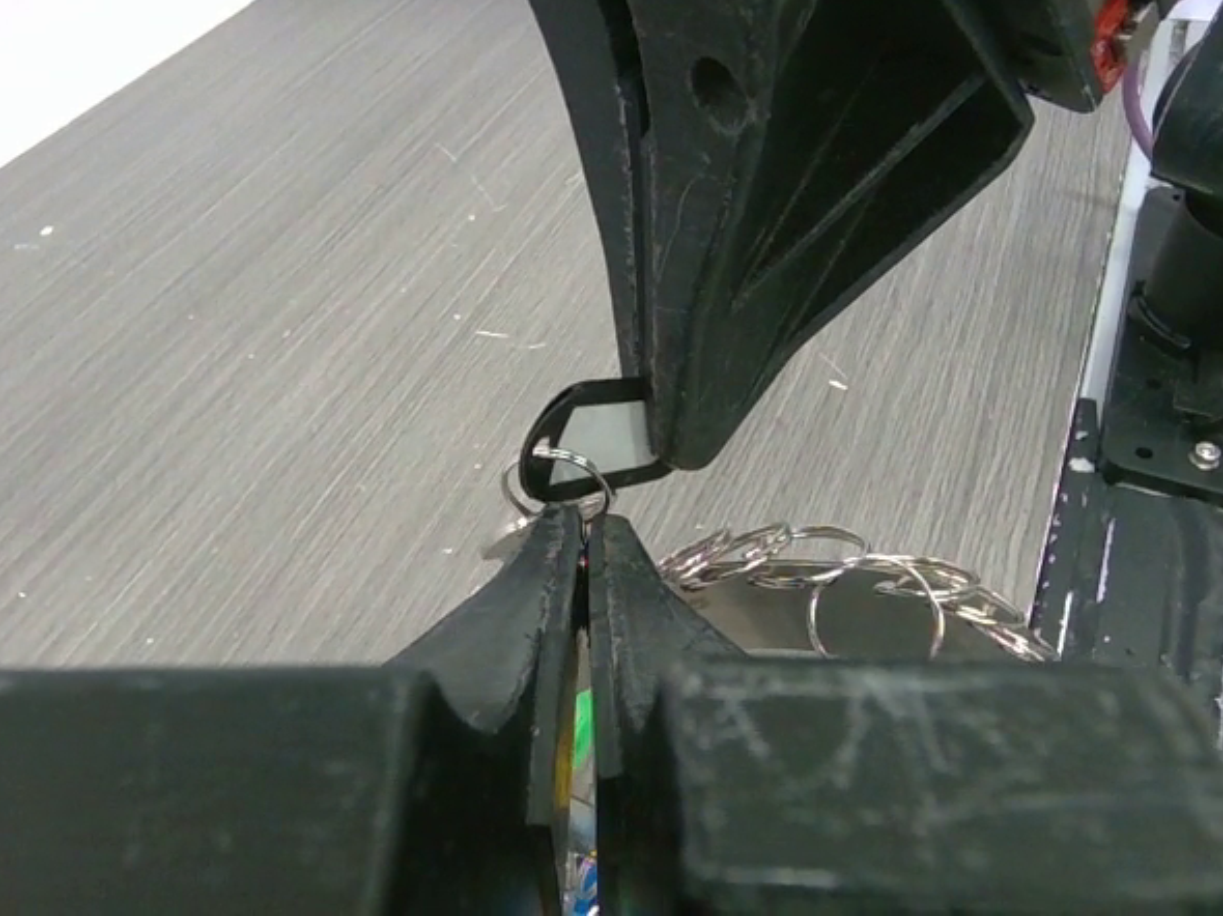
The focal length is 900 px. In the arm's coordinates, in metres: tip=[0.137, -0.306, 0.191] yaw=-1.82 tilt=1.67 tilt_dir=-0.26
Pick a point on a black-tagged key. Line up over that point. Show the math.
Black-tagged key: pixel (579, 419)
Going straight down, the gripper lands at: (581, 531)
Offset right in the picture ≈ 0.002 m
Offset up in the picture ≈ 0.008 m
Picture right, in the arm's axes = (cos(yaw), sin(yaw)) = (cos(-1.82), sin(-1.82)) = (-0.247, -0.969)
Picture up, in the arm's axes = (-sin(yaw), cos(yaw)) = (0.969, -0.247)
Move = offset right × picture right + offset up × picture up = 0.002 × (-0.247, -0.969) + 0.008 × (0.969, -0.247) = (0.007, -0.004) m
Goal = tip + move = (0.137, -0.306) + (0.007, -0.004) = (0.144, -0.310) m
Length of the move = √(0.007² + (-0.004)²) = 0.008 m
Lined up before moving (within 0.02 m)? 0.008 < 0.02, so yes
